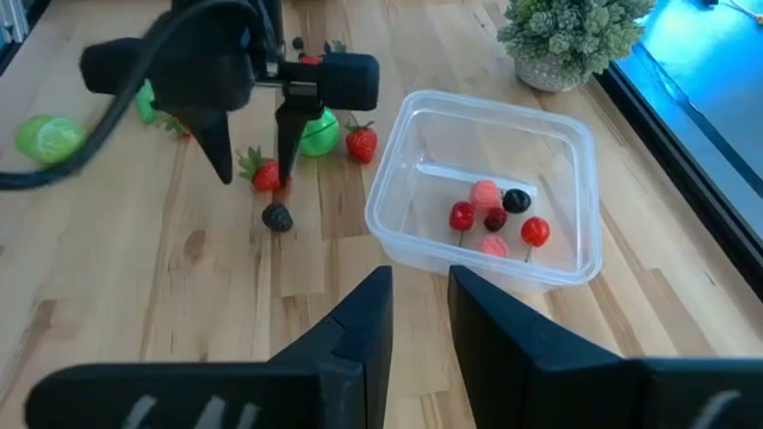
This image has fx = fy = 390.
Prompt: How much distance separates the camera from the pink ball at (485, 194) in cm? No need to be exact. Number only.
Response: 36

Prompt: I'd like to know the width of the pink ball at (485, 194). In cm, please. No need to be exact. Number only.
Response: 3

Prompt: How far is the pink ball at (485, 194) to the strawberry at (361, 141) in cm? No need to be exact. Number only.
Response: 13

